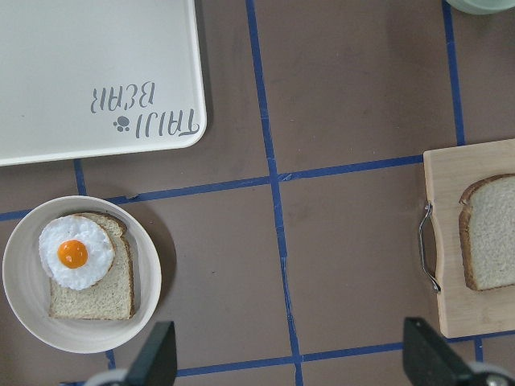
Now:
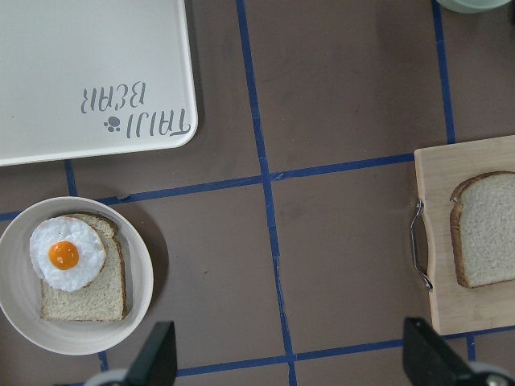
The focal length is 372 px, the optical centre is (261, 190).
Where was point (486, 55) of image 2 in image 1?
[497, 56]
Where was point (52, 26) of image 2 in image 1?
[63, 26]
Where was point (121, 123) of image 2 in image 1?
[131, 123]
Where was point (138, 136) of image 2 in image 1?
[147, 136]
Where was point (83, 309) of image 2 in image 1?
[91, 307]
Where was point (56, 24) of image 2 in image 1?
[67, 24]
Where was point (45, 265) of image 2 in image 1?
[54, 264]
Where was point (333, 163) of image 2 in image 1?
[342, 164]
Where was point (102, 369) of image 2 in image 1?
[109, 368]
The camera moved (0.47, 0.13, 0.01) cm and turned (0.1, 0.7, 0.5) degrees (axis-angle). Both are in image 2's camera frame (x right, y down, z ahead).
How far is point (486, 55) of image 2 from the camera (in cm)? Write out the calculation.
Match in image 1: (497, 56)
Lens distortion: small
Without the rotation = (497, 56) rotated by (-0.1, -0.7, -0.5) degrees = (489, 56)
Disparity in x = 489 − 486 = 3 px, too small to triangulate
Depth by eye ≈ 45.5 cm
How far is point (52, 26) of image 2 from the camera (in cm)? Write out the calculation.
Match in image 1: (63, 26)
Lens distortion: small
Without the rotation = (63, 26) rotated by (-0.1, -0.7, -0.5) degrees = (56, 27)
Disparity in x = 56 − 52 = 4 px, too small to triangulate
Depth by eye ≈ 45.4 cm
